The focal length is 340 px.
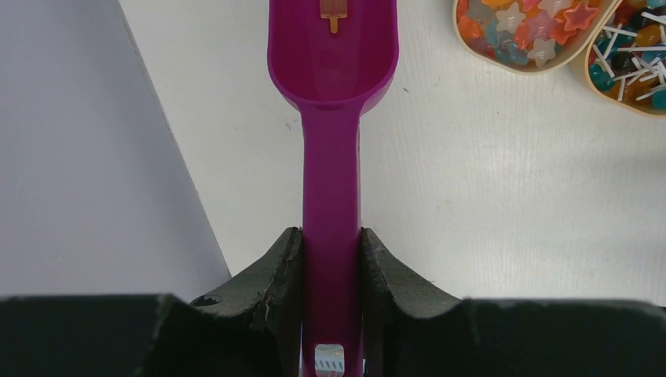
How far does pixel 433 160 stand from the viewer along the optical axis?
0.361 m

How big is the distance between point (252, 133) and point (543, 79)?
0.305 m

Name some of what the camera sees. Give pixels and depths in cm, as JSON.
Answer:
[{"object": "magenta scoop", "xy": [333, 118], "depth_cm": 13.6}, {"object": "grey wall", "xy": [78, 156], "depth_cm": 37.8}]

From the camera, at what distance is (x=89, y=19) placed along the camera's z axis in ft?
1.272

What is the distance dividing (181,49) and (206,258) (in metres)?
0.315

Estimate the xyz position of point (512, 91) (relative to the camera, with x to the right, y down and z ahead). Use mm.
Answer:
(160, -92, 310)

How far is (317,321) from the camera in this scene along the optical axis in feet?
0.395

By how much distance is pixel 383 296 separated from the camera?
7.5 cm

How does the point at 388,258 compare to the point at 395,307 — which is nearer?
the point at 395,307

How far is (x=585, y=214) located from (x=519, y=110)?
132 millimetres

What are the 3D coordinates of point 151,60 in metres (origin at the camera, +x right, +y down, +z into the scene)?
(-0.219, -0.155, 0.396)

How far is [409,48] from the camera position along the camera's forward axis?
0.316 meters

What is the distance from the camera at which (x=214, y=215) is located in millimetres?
487

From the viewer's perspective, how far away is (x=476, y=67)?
309 mm

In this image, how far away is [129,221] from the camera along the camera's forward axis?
1.417ft

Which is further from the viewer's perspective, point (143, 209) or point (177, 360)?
point (143, 209)

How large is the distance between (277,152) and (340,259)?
303 millimetres
